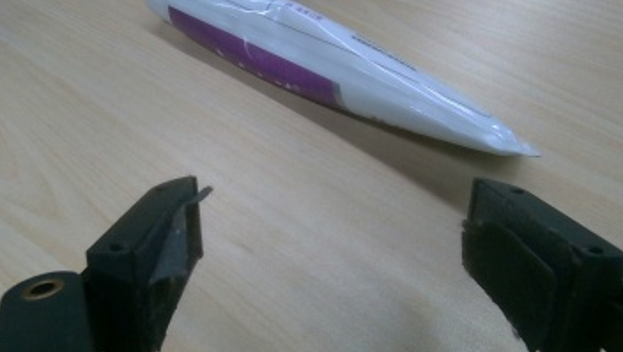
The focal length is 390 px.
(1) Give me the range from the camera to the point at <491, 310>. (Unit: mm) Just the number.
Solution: 132
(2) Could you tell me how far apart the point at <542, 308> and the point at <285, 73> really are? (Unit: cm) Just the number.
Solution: 13.3
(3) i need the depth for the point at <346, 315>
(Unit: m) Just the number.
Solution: 0.131
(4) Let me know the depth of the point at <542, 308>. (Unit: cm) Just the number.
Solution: 7.3
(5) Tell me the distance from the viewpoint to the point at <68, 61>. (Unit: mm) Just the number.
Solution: 199
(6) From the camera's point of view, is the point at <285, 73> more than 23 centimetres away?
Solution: Nope
